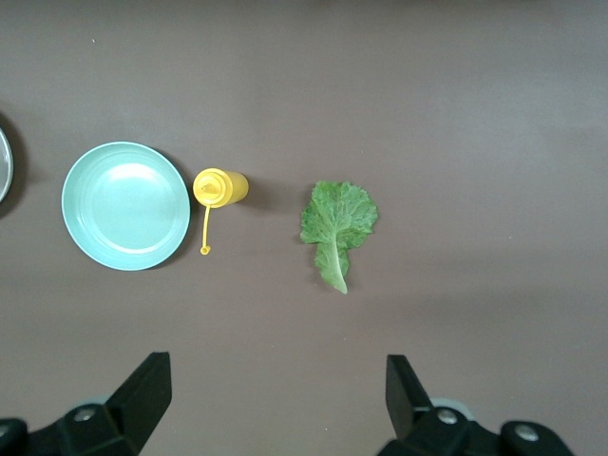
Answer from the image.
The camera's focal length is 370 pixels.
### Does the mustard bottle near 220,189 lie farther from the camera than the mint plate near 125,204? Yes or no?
no

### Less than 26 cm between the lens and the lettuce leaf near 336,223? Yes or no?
no

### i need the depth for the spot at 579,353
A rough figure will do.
Around 0.61 m.

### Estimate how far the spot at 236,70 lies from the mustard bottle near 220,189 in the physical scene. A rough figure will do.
It's about 0.23 m.

